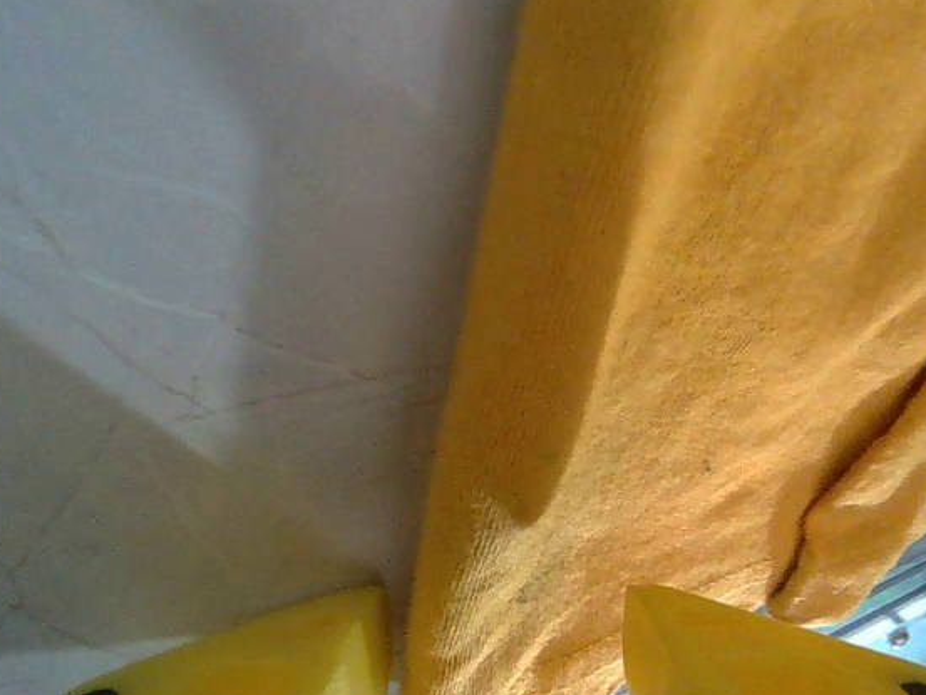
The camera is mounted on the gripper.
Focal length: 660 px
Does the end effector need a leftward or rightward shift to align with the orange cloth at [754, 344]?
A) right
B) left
A
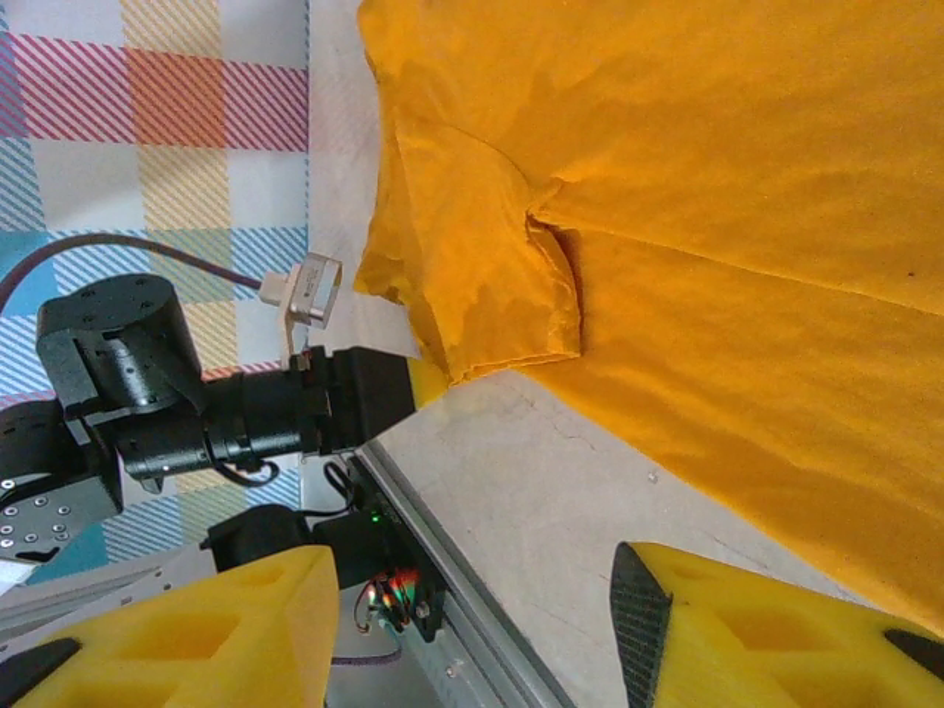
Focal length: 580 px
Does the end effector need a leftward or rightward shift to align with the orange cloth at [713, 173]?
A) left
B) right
B
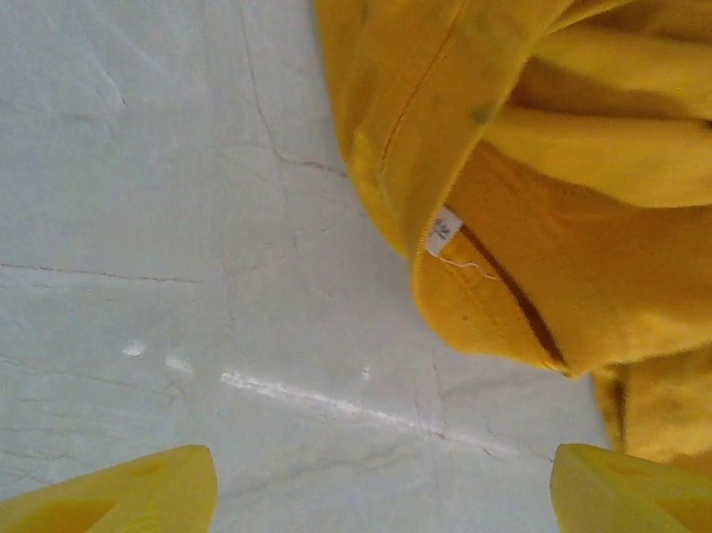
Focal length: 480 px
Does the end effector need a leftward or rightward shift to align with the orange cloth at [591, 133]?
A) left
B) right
B
